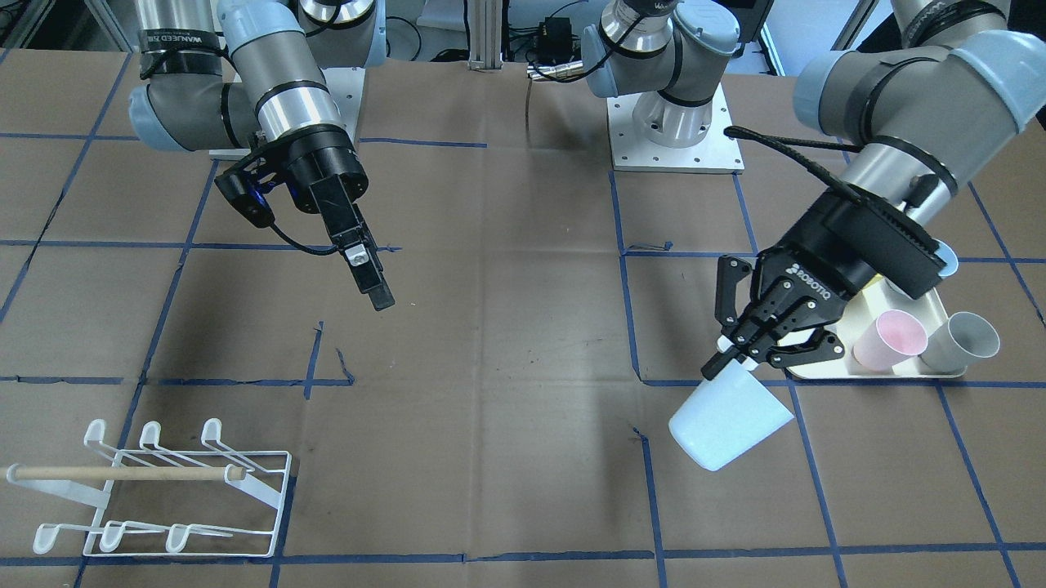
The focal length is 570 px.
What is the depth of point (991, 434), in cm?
85.7
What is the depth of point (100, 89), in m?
1.116
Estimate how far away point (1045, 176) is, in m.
1.116
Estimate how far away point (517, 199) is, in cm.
103.1
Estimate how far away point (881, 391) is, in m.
0.875
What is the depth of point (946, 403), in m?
0.871
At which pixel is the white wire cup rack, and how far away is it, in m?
(126, 539), 0.716 m
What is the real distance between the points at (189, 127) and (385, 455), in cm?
47.7
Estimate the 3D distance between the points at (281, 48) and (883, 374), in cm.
92.8
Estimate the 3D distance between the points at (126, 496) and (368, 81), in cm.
84.0
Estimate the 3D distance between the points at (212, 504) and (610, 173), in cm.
82.9
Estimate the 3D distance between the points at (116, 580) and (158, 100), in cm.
58.0
